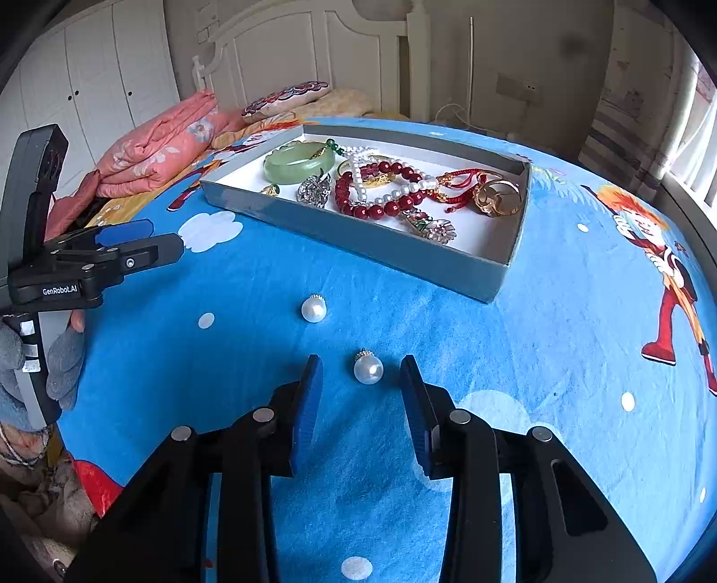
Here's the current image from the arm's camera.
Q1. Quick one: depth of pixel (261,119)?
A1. 33.0 in

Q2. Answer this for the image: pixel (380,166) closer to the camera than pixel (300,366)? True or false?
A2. False

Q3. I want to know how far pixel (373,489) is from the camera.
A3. 3.7 in

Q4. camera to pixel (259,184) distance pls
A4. 10.5 in

